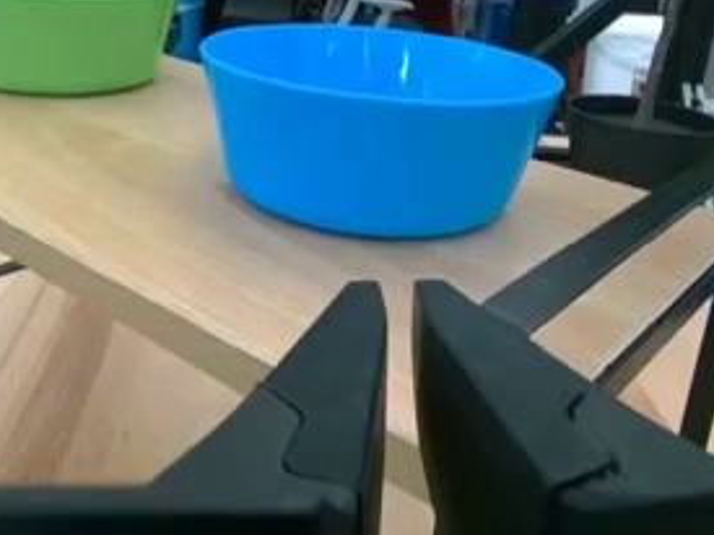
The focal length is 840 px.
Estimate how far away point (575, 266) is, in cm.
22.7
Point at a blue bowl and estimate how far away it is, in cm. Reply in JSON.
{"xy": [380, 120], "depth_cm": 22.8}
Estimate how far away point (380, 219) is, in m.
0.249
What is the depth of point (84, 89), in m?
0.383
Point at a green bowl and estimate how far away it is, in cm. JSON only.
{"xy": [35, 42], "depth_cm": 36.4}
